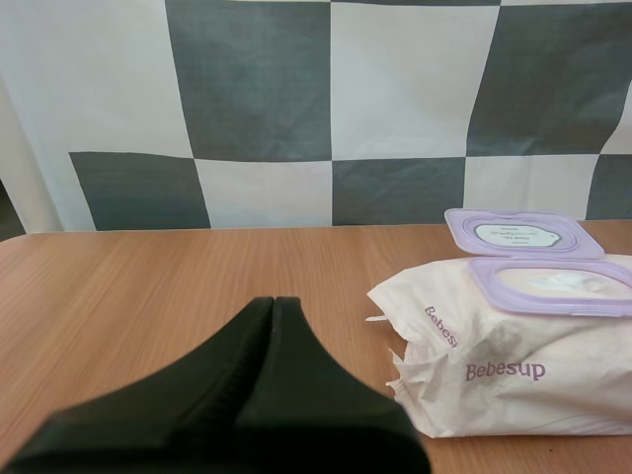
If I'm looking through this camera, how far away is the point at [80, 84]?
About 39.6 centimeters.
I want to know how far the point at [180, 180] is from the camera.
About 44.9 centimeters.
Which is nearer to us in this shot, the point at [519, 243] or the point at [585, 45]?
The point at [519, 243].
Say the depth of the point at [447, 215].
About 32.4 centimeters.
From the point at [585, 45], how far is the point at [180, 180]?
About 44.4 centimeters.
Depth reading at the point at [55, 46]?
About 37.7 centimeters.
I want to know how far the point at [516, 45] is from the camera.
About 36.7 centimeters.
